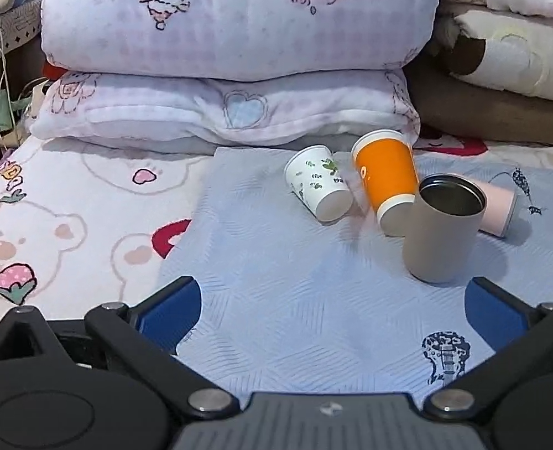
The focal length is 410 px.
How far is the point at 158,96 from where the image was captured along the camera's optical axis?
59.8 centimetres

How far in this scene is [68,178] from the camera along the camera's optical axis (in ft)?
1.968

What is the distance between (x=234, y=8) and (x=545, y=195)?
0.558 metres

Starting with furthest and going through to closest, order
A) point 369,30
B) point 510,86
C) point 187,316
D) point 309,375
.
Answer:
point 510,86 > point 369,30 > point 309,375 > point 187,316

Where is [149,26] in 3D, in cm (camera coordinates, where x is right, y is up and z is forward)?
(-18.8, 27.4, 52.0)

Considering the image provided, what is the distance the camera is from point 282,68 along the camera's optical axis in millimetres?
580

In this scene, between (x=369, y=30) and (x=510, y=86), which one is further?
(x=510, y=86)

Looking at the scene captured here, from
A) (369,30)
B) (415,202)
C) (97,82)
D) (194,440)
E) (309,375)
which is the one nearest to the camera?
(194,440)

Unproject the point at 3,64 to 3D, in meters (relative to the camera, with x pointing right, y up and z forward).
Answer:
(-0.843, 0.444, 0.971)

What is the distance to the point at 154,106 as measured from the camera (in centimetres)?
59.7

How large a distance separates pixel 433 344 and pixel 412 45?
1.415ft

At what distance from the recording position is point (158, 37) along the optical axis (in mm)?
530

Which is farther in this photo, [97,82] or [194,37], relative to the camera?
[97,82]

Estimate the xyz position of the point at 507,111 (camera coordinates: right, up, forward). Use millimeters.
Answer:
(435, 210, 673)

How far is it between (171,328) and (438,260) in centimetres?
35.4

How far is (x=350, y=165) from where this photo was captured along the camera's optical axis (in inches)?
24.05

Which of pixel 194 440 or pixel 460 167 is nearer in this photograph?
pixel 194 440

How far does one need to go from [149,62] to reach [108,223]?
0.242 metres

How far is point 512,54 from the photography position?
0.592 meters

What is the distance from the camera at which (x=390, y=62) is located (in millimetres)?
584

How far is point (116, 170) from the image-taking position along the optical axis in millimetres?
628

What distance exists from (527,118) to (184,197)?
0.644 m

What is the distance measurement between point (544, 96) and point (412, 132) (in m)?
0.313
